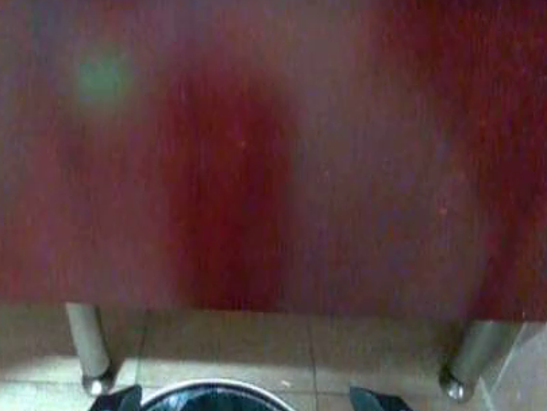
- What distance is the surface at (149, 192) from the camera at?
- The depth of the surface at (149, 192) is 462 mm.
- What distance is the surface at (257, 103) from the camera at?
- The depth of the surface at (257, 103) is 423 mm.
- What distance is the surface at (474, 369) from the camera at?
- The depth of the surface at (474, 369) is 695 mm.
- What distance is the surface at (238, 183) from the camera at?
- The depth of the surface at (238, 183) is 464 mm.
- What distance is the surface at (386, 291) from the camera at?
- The depth of the surface at (386, 291) is 549 mm.
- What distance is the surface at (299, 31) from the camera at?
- The depth of the surface at (299, 31) is 396 mm.
